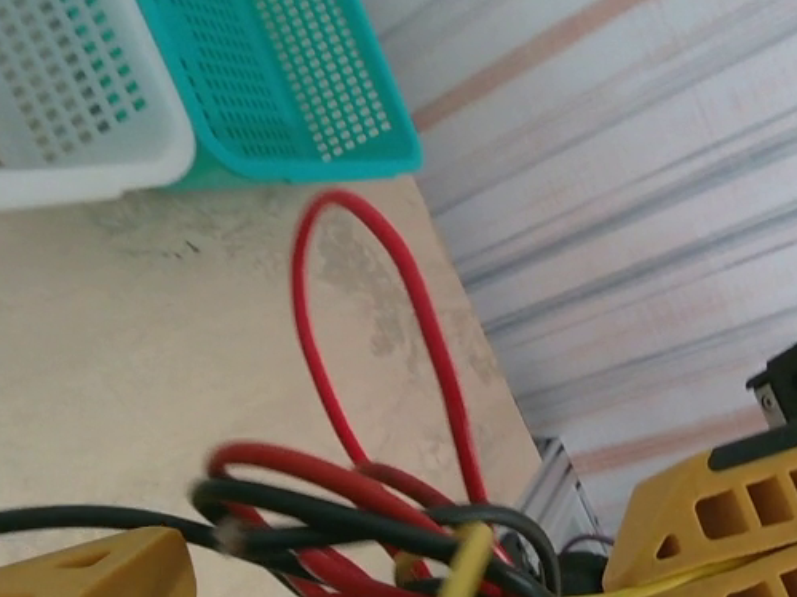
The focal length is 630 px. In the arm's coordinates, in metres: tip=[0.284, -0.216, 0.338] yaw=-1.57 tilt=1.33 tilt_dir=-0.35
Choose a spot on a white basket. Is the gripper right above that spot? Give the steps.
White basket: pixel (83, 110)
Where the gripper would land: (422, 562)
Gap right in the image ~ -0.052 m
Gap up in the image ~ 0.287 m
Image right, in the arm's axes = (cos(yaw), sin(yaw)) = (cos(-1.57), sin(-1.57)) = (0.001, -1.000)
Image up, in the arm's axes = (-sin(yaw), cos(yaw)) = (1.000, 0.001)
Move = gap right * image right + gap up * image up = -0.052 * (0.001, -1.000) + 0.287 * (1.000, 0.001) = (0.287, 0.052) m
Goal = tip + move = (0.284, -0.216) + (0.287, 0.052) = (0.571, -0.164) m
Length of the move = sqrt(0.287**2 + 0.052**2) = 0.292 m
Lined up (within 0.02 m)? 0.292 >= 0.02, so no
